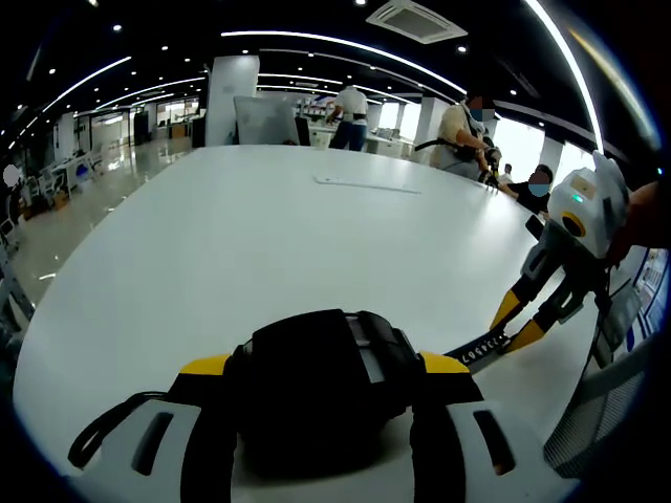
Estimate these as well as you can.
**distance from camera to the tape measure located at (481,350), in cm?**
15.3

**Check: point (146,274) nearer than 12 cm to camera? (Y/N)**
N

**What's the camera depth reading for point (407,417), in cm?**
11.8

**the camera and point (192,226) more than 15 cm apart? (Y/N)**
Y

